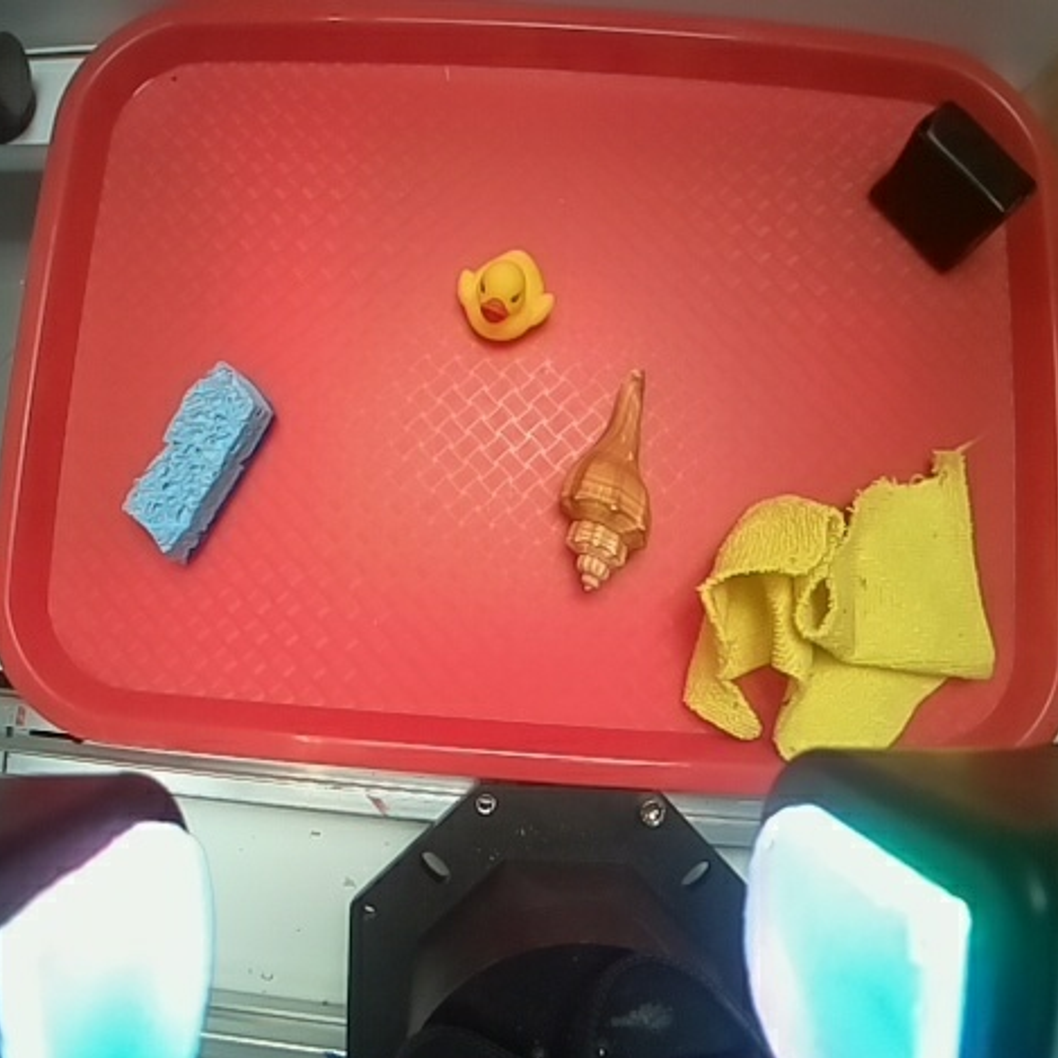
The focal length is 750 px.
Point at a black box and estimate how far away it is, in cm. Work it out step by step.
Pixel: (953, 186)
Edge pixels: (901, 232), (993, 139)
Apparent span = √((993 - 901)² + (232 - 139)²) = 131 px
True span ≈ 4.7 cm
Distance = focal length · true span / apparent span = 750 · 4.7 / 131 = 26.9 cm
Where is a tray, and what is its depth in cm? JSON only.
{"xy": [86, 339], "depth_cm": 30.8}
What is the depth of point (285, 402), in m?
0.301
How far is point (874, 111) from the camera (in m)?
0.302
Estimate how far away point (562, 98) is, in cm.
30.8
